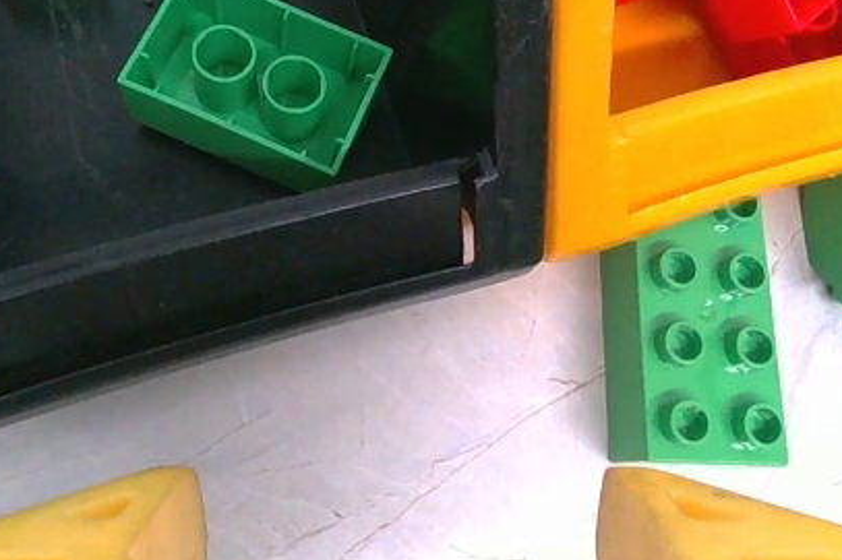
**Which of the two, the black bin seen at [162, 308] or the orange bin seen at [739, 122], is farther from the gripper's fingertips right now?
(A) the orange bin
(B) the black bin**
(A)

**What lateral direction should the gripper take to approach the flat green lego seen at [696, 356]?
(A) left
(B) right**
(B)

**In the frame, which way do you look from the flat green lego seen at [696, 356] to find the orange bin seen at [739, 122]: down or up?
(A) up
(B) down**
(A)

